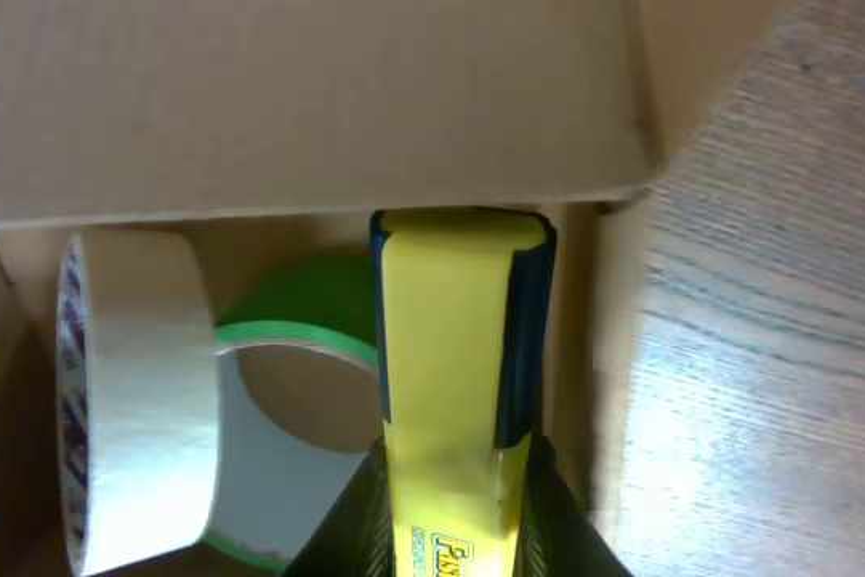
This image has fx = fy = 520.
On which side of the tape roll @ x=135, y=338, left or right as the camera sees it, should a brace go so it doesn't tip when the gripper pulls it sideways?
A) left B) right
B) right
To bring the yellow highlighter @ x=462, y=257 horizontally closer to the tape roll @ x=135, y=338, is moving it rightward in the image the wrong way?
A) yes B) no
A) yes
In 'the tape roll @ x=135, y=338 is ___ the camera than the yellow highlighter @ x=462, y=257', which phrase, farther from or closer to, would make the sentence right?
A) closer to B) farther from
B) farther from
